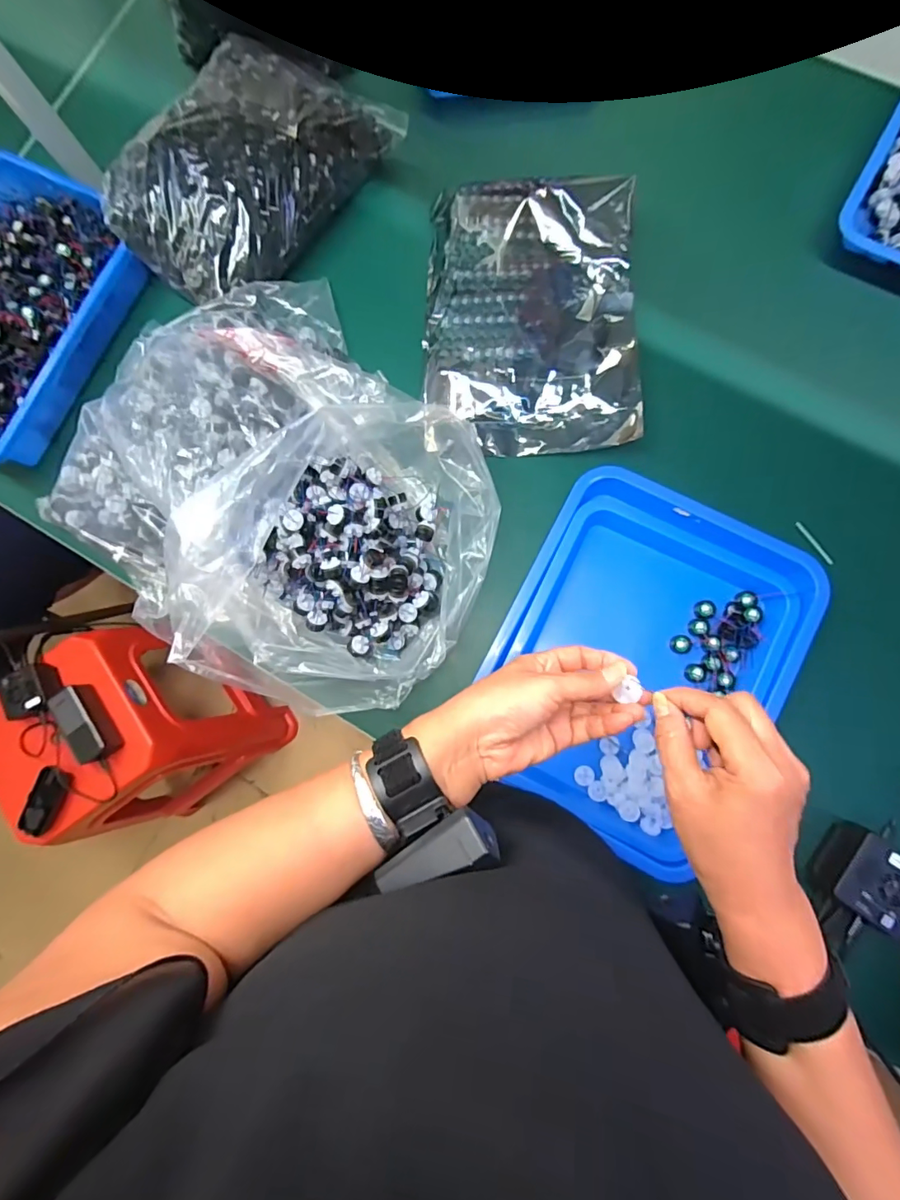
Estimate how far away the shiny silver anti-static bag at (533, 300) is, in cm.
60.2
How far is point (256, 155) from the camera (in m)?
0.572
